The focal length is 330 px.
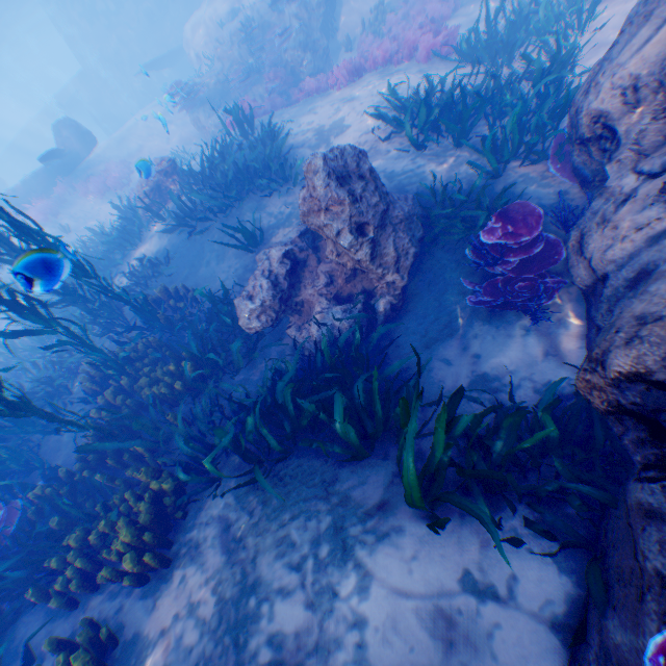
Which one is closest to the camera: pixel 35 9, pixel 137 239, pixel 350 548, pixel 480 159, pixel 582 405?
pixel 350 548

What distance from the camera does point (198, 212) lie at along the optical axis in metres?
9.50

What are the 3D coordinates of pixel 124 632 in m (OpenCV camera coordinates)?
(-2.52, 3.61, 4.02)

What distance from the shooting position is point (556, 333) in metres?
4.70

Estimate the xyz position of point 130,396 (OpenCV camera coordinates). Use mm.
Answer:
(-4150, 1312, 6828)

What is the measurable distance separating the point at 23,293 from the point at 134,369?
7.56ft

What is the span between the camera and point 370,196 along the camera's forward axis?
204 inches

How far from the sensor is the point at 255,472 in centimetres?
415

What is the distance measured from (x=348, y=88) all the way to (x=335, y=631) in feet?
43.9

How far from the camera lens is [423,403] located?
473 cm

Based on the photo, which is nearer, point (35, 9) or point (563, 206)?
point (563, 206)

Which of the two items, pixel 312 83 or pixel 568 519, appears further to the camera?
pixel 312 83

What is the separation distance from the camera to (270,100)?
13719 mm

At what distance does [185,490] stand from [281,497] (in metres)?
2.10

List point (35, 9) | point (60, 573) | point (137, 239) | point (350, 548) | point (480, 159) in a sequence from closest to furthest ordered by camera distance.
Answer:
1. point (350, 548)
2. point (60, 573)
3. point (480, 159)
4. point (137, 239)
5. point (35, 9)

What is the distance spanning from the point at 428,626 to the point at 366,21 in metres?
20.2

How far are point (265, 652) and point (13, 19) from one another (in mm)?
58857

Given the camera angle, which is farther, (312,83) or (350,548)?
(312,83)

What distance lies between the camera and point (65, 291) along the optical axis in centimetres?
745

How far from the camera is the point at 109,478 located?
5602 millimetres

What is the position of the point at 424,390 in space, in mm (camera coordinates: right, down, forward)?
(1338, 849, 4895)

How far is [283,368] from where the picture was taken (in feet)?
18.2

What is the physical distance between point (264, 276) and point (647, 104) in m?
5.60
